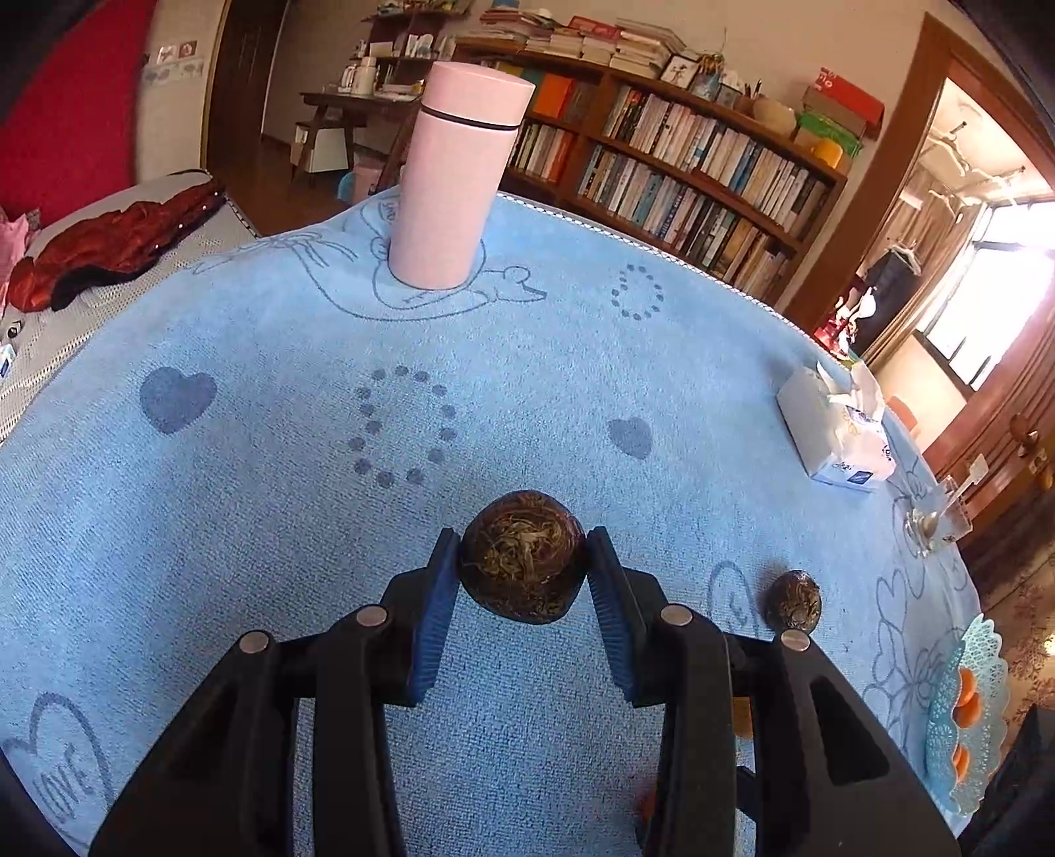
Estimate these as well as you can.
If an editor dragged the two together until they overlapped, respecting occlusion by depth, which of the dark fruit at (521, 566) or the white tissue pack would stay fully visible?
the dark fruit
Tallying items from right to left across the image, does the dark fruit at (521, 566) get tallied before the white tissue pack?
no
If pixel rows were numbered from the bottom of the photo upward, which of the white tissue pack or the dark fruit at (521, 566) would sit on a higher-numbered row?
the white tissue pack
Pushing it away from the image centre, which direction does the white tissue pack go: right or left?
right
